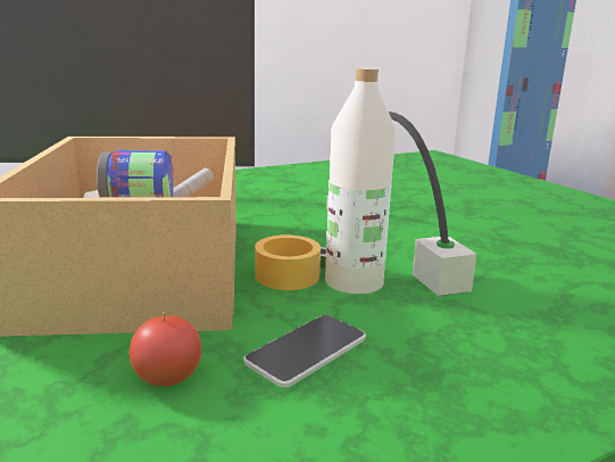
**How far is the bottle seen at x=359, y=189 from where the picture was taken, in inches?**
28.7 inches

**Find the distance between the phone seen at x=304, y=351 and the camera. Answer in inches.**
24.5 inches

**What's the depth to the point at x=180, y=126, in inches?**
44.1 inches

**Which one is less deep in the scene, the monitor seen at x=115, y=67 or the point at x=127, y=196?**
The point at x=127, y=196

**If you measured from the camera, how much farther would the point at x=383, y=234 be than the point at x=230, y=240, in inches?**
5.3 inches

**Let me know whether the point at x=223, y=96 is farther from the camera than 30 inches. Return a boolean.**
True

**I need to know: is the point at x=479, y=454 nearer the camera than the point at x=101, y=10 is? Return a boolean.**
True

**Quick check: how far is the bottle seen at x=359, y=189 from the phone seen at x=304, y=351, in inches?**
9.2 inches

